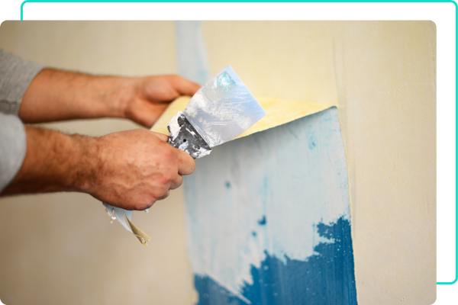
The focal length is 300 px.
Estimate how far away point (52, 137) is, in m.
0.316
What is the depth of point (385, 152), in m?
0.370
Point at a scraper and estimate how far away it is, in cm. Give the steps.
Pixel: (205, 126)
Endpoints: (120, 222), (242, 83)
Span in pixels = √((242 - 120)² + (222 - 83)²) = 185 px
True span ≈ 22.5 cm
Depth = focal length · true span / span in pixels = 300 · 22.5 / 185 = 36.5 cm
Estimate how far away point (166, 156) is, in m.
0.352
